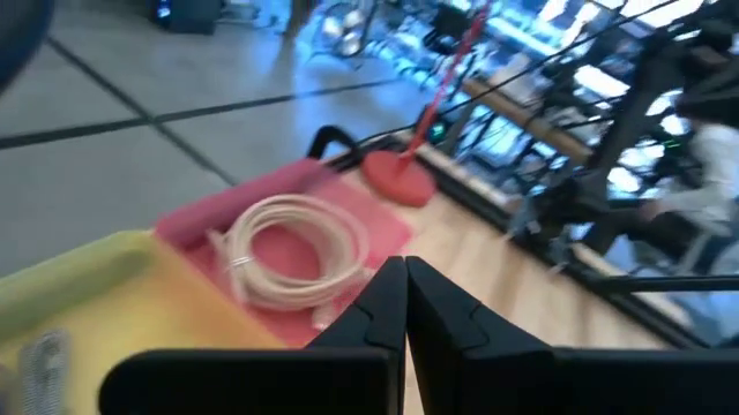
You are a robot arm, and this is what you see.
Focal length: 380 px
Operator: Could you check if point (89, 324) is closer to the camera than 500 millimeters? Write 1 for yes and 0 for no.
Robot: 1
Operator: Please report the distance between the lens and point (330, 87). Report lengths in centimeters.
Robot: 359.7
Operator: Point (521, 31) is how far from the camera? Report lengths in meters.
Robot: 4.094
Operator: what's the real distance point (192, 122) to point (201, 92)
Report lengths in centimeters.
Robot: 44.2
